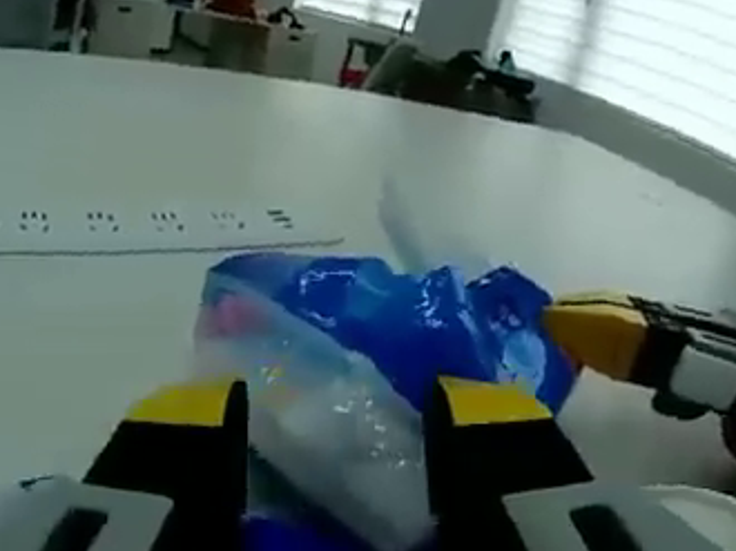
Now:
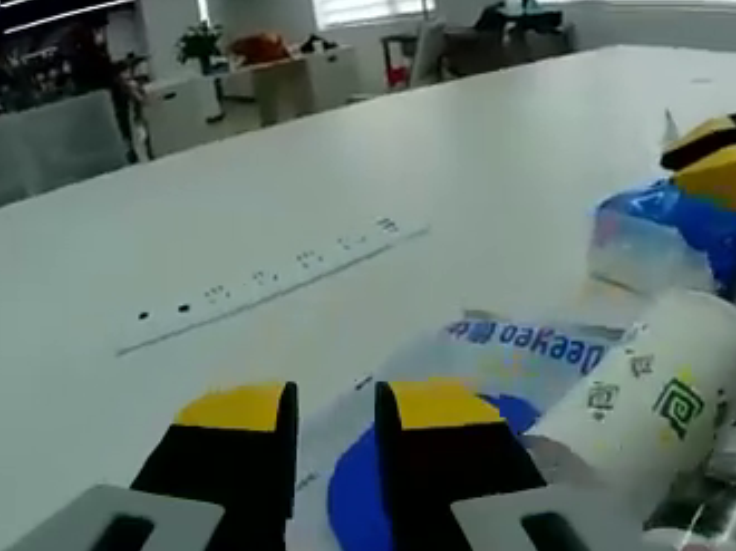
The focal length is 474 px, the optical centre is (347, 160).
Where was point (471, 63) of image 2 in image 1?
[427, 93]
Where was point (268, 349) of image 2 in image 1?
[61, 323]
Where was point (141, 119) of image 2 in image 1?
[90, 21]
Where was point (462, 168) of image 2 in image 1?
[389, 190]
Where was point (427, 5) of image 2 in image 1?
[406, 25]
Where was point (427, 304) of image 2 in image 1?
hidden
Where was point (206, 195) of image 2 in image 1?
[97, 107]
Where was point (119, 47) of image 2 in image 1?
out of view
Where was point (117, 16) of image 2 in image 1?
out of view
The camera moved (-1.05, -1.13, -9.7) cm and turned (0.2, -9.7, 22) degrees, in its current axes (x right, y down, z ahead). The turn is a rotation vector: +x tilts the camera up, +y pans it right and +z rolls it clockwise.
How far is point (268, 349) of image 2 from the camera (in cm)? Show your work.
Same point in image 1: (61, 323)
Lens distortion: too large to triangulate
Depth by eye ≈ 29.0 cm
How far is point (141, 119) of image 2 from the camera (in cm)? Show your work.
Same point in image 1: (90, 21)
Lens distortion: too large to triangulate
Depth by eye ≈ 282.4 cm
